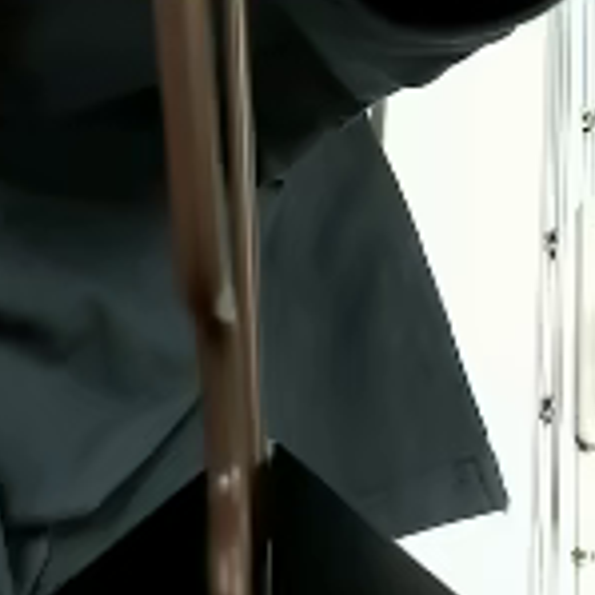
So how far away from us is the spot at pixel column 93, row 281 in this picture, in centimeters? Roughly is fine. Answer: 31
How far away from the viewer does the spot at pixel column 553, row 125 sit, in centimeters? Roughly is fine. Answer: 41
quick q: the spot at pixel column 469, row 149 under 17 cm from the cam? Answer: nope
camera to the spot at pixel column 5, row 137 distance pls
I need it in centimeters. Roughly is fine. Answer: 31
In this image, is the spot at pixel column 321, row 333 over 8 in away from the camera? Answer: yep
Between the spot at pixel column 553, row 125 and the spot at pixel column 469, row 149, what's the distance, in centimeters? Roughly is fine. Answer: 4
